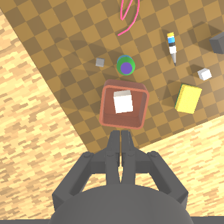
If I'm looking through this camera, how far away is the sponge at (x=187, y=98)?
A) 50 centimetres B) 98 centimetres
A
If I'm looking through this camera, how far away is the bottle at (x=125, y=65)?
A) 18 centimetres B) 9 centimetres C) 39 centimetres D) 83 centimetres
C
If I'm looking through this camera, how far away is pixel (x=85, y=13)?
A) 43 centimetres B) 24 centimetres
A
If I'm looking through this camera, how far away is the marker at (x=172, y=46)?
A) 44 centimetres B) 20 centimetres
A
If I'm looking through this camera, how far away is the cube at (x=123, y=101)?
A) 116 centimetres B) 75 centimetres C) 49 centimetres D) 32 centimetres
C
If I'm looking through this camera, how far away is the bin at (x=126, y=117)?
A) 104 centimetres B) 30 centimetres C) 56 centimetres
C
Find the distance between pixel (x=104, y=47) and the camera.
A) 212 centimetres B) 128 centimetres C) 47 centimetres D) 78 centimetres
C
